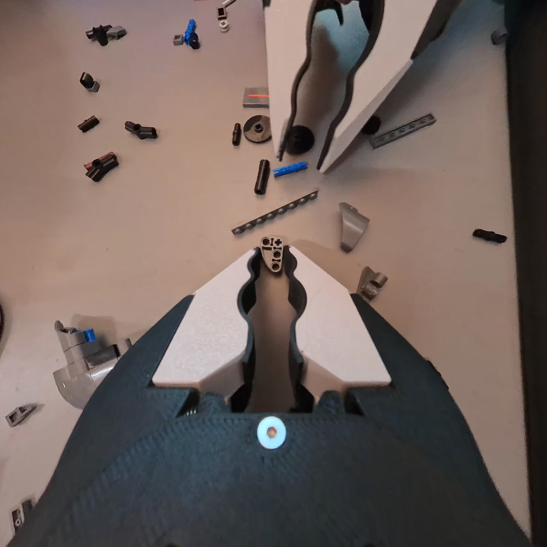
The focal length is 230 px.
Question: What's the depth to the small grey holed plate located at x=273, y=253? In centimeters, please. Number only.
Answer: 15.0

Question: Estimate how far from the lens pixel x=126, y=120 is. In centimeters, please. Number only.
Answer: 19.0

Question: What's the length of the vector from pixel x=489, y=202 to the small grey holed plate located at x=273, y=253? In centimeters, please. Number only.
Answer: 14.6

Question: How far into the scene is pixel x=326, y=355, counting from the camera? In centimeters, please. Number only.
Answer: 7.0

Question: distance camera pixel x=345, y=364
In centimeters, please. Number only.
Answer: 6.8

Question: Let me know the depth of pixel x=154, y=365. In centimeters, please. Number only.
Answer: 6.7

